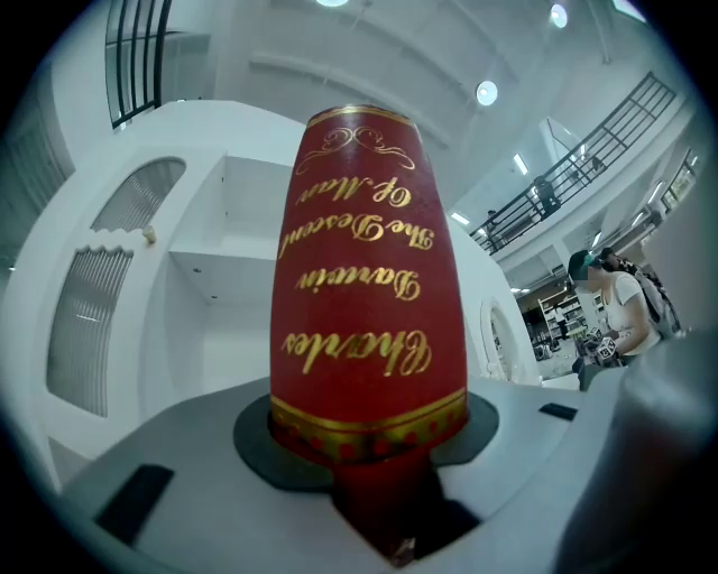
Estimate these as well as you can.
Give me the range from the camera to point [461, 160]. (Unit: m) roughly 2.995 metres
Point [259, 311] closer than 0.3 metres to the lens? no
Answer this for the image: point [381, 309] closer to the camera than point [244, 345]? yes
